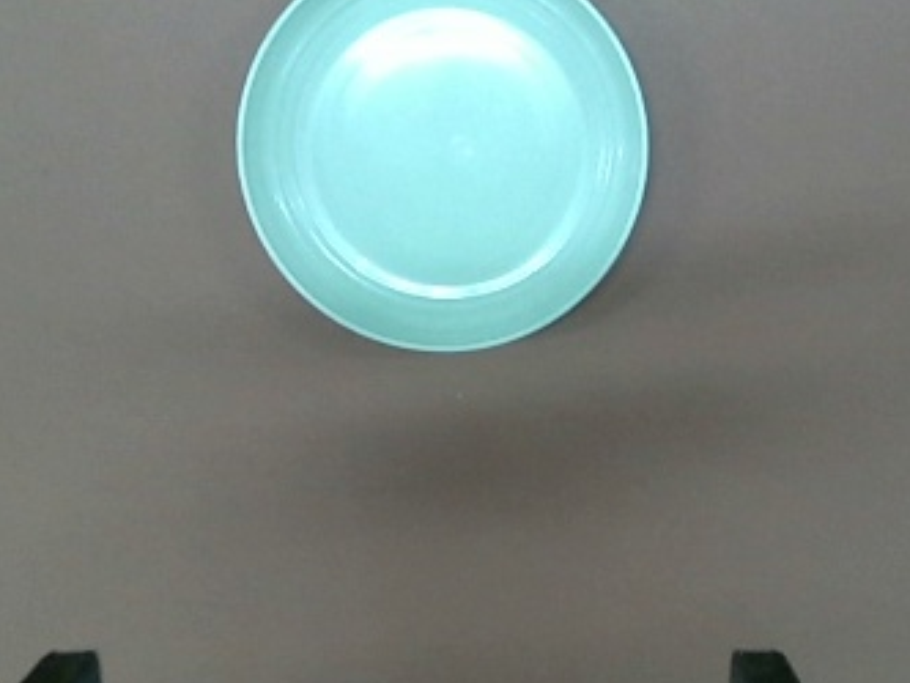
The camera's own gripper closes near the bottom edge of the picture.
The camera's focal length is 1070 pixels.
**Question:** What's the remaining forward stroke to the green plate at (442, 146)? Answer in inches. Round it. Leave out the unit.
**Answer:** 15

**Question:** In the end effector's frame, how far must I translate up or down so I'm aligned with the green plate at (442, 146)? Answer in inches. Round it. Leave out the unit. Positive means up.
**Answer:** 4

